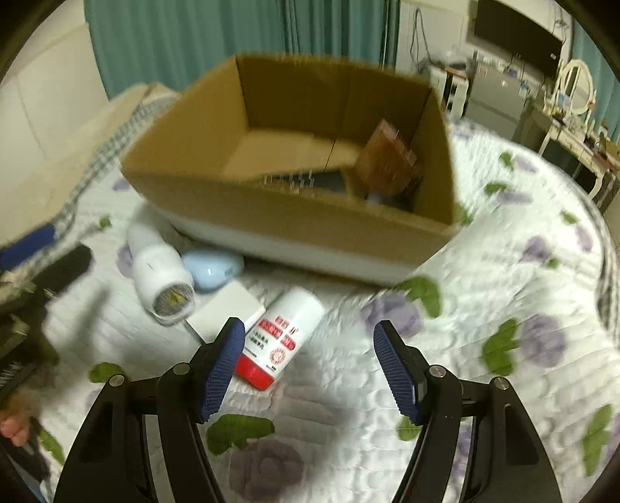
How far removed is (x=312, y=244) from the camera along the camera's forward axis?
140 mm

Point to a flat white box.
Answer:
[225,312]

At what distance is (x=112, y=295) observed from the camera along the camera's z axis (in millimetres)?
148

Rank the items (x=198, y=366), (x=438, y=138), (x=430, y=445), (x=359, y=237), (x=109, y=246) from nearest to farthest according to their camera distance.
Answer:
1. (x=430, y=445)
2. (x=198, y=366)
3. (x=359, y=237)
4. (x=438, y=138)
5. (x=109, y=246)

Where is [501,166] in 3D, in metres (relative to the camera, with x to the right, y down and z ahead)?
(0.266, -0.130, 0.232)

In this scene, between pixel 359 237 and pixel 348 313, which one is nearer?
pixel 359 237

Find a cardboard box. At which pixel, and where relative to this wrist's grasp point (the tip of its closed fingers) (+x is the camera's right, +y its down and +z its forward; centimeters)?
[295, 217], offset (-0.8, -5.8, -0.9)

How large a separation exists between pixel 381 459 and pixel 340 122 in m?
0.31

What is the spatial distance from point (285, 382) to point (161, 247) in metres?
0.13

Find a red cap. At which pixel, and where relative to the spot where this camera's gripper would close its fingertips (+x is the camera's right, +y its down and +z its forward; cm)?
(255, 373), offset (-3.5, 3.6, 0.9)

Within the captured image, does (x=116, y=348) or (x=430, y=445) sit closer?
(x=430, y=445)

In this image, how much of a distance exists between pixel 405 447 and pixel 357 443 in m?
0.03

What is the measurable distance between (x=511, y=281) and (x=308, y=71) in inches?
10.86

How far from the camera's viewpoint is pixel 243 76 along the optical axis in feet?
0.67

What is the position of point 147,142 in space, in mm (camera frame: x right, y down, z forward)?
(-125, -91, 136)

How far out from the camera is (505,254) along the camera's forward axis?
153mm

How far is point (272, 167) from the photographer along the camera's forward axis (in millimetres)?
245

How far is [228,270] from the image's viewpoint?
17.7 cm

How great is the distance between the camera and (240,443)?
0.11 metres

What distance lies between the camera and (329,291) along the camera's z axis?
19.3cm

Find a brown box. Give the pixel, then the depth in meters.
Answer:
(388, 163), 0.190 meters
